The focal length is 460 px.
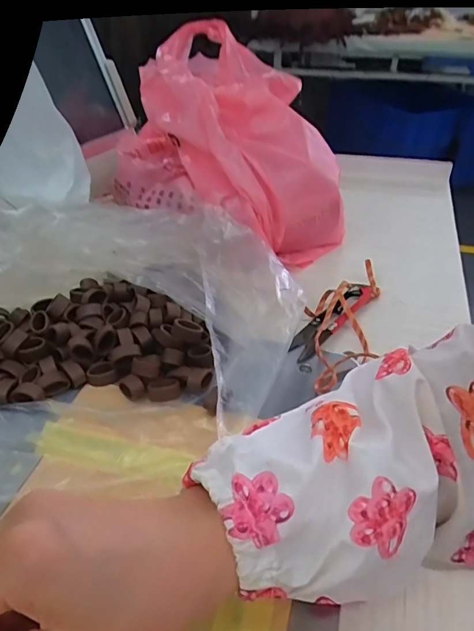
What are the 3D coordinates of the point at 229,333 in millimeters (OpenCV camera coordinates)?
(-6, 12, 326)

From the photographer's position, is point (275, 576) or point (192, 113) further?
point (192, 113)

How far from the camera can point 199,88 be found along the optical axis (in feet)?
1.405

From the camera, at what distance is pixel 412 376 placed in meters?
0.211

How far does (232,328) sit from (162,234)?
0.115 metres

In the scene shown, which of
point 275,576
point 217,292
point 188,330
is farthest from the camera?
point 217,292

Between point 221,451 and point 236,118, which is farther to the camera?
point 236,118

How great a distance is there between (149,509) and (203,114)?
34.1cm

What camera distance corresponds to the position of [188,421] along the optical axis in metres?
0.291

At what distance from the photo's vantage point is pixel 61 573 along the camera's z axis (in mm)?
159

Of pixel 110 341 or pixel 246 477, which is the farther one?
pixel 110 341

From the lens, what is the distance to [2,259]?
0.340 metres

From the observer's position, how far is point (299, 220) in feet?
1.386

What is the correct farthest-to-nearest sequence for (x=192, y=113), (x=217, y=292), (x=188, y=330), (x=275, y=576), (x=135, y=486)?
(x=192, y=113) > (x=217, y=292) > (x=188, y=330) > (x=135, y=486) > (x=275, y=576)

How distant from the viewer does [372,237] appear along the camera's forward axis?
0.473 m

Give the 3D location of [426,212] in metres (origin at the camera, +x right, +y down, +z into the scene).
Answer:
(0.211, -0.115, 0.513)

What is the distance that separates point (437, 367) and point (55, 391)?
0.781 ft

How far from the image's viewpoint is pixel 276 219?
40.4 centimetres

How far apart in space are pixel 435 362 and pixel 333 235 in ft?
0.812

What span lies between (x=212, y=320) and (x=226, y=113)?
213mm

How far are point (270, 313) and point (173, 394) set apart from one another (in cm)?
9.4

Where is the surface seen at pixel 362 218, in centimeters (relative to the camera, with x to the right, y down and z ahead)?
(14.0, -10.8, 51.3)

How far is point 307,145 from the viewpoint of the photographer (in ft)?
1.338
